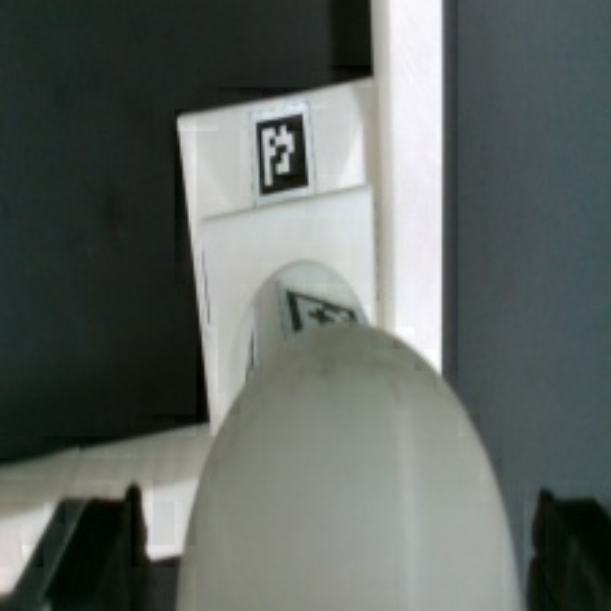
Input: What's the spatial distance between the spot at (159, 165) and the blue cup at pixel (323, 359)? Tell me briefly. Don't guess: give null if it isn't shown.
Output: null
Input: Point to a bulb, then give the depth in cm. Don't guess: give null if it isn't shown.
Output: (342, 465), 6 cm
Input: For this image, determine the depth of the spot at (391, 186). Tell me briefly.
Output: Estimated at 17 cm.
